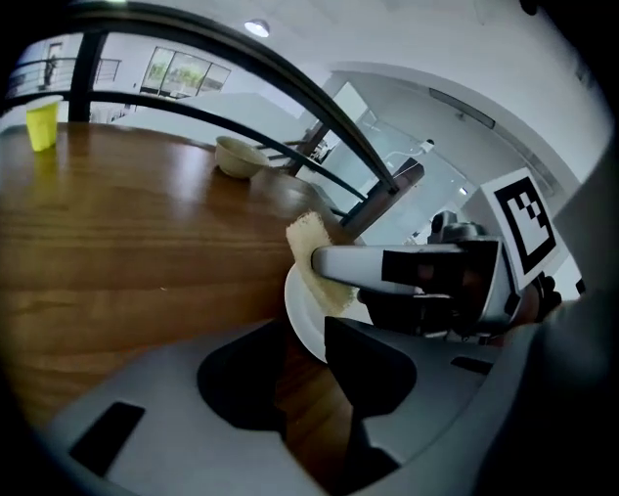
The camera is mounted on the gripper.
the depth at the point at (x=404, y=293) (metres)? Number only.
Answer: 0.080
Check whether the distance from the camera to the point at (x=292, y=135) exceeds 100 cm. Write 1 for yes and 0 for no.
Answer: 1
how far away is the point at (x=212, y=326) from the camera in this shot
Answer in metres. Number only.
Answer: 0.099
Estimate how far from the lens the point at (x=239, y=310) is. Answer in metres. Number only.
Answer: 0.121
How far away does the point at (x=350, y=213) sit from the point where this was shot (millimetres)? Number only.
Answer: 1132
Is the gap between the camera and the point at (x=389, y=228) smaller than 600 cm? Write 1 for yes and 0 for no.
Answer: 1
